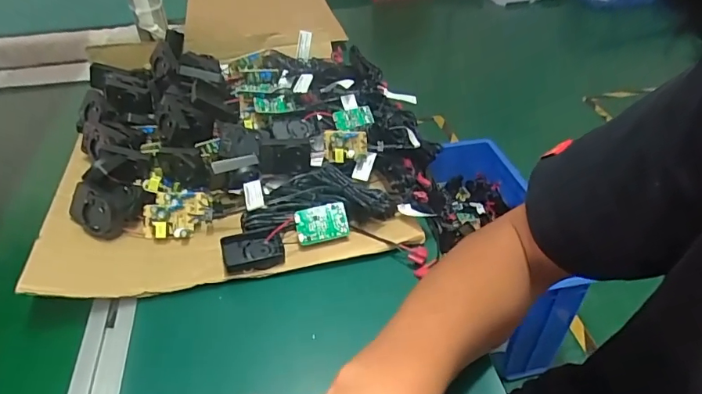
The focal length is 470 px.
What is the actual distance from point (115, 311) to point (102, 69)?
0.403 metres

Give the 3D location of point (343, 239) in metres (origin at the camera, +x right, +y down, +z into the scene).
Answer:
(-0.008, 0.044, 0.489)

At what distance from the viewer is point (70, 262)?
0.442 metres

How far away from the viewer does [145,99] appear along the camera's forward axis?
0.619m

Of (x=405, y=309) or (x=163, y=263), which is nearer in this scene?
(x=405, y=309)

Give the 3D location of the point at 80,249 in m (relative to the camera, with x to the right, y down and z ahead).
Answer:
(-0.263, 0.051, 0.460)

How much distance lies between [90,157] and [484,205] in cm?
98.8

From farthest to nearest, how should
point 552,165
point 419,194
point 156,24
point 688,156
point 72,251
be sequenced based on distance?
point 156,24 → point 419,194 → point 72,251 → point 552,165 → point 688,156

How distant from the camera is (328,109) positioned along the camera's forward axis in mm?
611

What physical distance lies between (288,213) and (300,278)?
7.6cm

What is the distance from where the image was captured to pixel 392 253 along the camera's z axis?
485 millimetres

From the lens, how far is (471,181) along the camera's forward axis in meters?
1.375

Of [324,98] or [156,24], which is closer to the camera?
[324,98]

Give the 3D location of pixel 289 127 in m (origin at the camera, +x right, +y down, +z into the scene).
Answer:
(-0.076, -0.085, 0.572)

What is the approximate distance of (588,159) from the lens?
340 millimetres

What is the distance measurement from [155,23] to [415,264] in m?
0.522

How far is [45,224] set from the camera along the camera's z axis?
18.39 inches

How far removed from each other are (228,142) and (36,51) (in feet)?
1.718

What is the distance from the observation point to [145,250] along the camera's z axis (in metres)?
0.485

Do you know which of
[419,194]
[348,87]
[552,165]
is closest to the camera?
[552,165]

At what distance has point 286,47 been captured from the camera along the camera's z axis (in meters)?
0.771

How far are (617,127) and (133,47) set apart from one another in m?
0.648

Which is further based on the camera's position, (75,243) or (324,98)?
(324,98)
